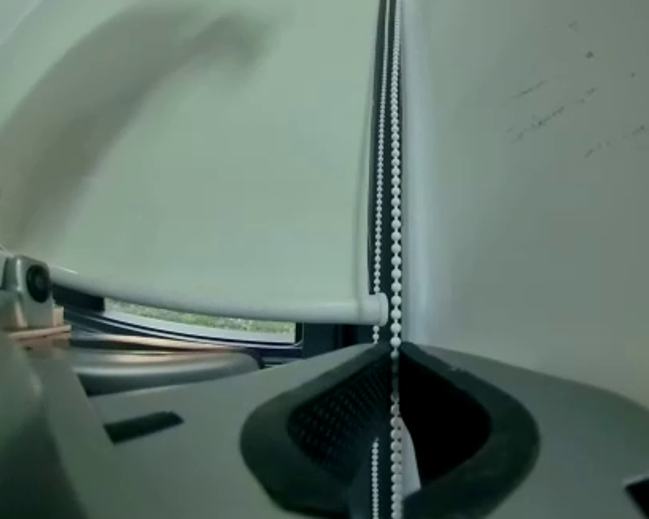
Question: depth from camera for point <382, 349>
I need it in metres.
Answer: 0.104 m

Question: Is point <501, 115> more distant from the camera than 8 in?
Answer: no

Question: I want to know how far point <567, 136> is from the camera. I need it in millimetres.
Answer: 56 mm

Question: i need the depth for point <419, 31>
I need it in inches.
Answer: 6.8 in

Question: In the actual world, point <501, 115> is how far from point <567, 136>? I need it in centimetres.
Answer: 3.9 cm

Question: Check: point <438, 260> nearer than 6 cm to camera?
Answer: no

